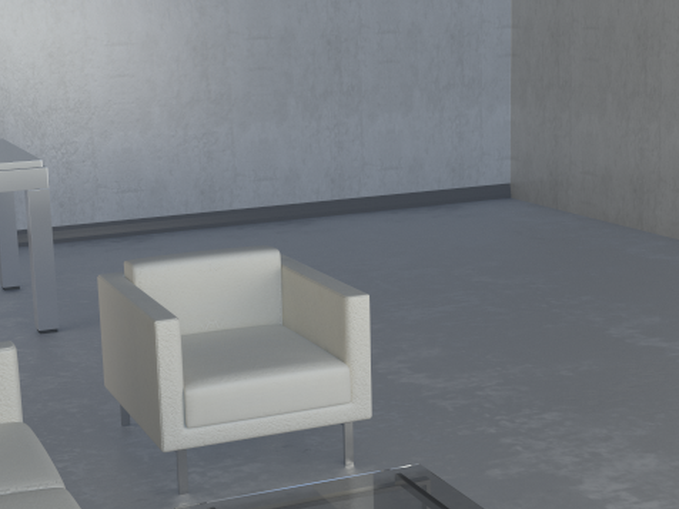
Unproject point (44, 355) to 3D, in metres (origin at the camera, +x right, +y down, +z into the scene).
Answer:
(-1.36, 0.47, 5.78)

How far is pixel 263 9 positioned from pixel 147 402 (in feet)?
17.0

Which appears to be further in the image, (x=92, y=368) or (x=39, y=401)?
(x=92, y=368)

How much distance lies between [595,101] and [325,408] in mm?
5100

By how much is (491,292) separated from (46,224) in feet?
7.77

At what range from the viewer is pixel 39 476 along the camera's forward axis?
327cm

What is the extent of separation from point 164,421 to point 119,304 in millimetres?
547

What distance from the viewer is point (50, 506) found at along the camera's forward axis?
3.06 meters

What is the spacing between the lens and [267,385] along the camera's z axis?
13.6ft

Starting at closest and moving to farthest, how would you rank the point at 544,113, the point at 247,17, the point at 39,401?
the point at 39,401, the point at 247,17, the point at 544,113

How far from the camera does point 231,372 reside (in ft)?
13.5

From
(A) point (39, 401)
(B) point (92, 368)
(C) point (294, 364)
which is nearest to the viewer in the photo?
(C) point (294, 364)

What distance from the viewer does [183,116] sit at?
8733 millimetres

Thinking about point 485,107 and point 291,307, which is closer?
point 291,307

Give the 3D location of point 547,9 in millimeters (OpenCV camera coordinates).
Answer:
(1491, -1766, 9191)

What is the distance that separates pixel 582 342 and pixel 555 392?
761 millimetres

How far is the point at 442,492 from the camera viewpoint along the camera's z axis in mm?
3593

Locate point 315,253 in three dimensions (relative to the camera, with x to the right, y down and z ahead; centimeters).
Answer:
(-15, -1, 797)

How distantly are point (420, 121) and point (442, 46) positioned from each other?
58 centimetres

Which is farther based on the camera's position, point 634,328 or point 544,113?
point 544,113

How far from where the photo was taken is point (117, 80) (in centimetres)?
851

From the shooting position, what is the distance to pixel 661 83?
8.10 meters

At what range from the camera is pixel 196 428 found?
408 centimetres
